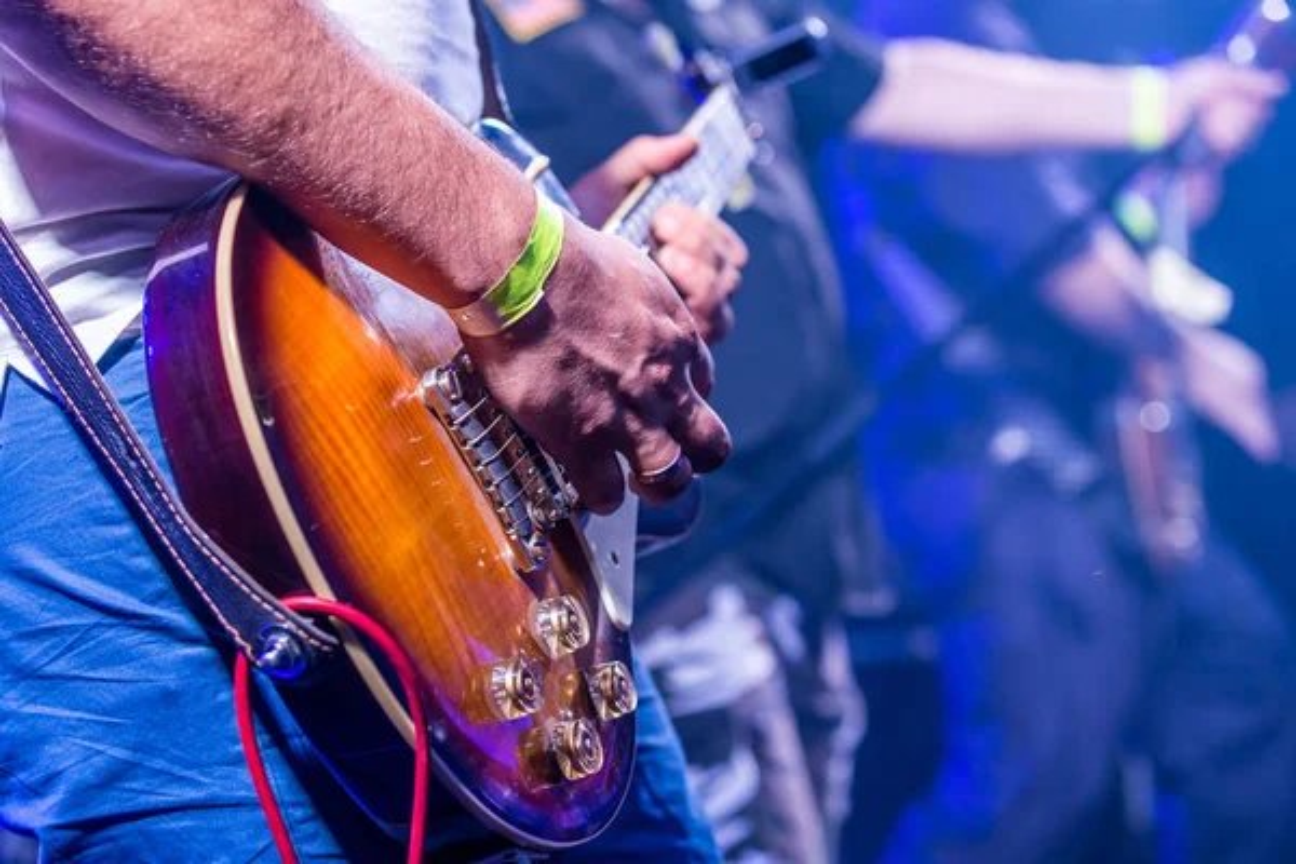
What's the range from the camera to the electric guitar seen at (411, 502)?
80.4 centimetres
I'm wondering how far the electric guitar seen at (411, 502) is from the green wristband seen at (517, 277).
10.5 centimetres
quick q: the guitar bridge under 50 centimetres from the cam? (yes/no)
No
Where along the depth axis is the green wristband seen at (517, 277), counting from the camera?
81.9 centimetres
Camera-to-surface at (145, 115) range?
76.3 centimetres
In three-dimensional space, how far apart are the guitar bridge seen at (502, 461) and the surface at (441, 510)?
4.9 centimetres
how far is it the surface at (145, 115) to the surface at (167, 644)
21.9 centimetres
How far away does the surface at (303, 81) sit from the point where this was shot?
77.1 centimetres
